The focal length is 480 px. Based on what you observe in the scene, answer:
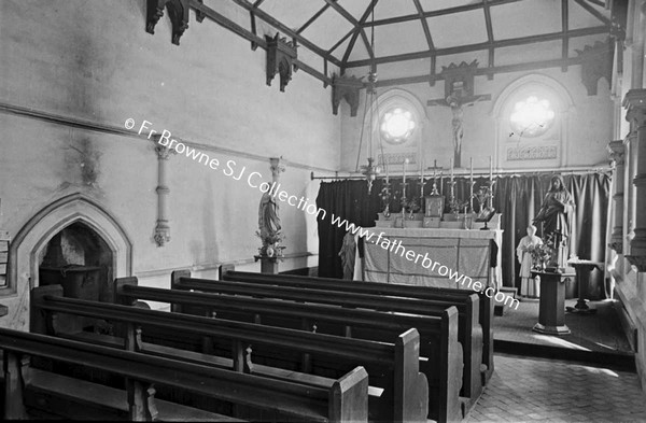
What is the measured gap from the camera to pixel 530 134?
10320mm

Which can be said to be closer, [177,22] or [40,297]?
[40,297]

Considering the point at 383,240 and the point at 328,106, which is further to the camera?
the point at 328,106

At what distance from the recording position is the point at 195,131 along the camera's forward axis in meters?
7.41

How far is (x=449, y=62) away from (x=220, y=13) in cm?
551

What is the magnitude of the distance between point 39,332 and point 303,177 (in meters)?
7.29

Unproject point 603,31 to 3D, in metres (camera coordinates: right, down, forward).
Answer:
(5.50, -3.52, 9.48)

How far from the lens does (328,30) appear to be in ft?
34.6

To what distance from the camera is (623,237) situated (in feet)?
19.0

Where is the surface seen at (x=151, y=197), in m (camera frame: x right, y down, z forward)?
(-2.35, -0.19, 6.62)

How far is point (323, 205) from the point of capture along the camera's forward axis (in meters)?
10.7

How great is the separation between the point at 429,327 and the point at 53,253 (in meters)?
4.79

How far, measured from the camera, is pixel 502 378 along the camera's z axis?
476 centimetres

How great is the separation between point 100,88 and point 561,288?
6133 millimetres

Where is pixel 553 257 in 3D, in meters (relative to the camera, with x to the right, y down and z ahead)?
(2.88, 0.58, 6.02)

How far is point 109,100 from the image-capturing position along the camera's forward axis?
6027mm

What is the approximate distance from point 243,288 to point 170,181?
306 centimetres

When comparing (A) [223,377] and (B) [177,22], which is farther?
(B) [177,22]

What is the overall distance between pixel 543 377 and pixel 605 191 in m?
5.07

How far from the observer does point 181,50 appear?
7.20 m

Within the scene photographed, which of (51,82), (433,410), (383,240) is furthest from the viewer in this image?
(383,240)

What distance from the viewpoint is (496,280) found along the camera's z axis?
8023 mm

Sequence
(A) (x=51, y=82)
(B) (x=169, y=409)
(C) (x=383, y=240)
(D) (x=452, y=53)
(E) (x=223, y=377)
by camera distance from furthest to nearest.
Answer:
(D) (x=452, y=53) → (C) (x=383, y=240) → (A) (x=51, y=82) → (B) (x=169, y=409) → (E) (x=223, y=377)
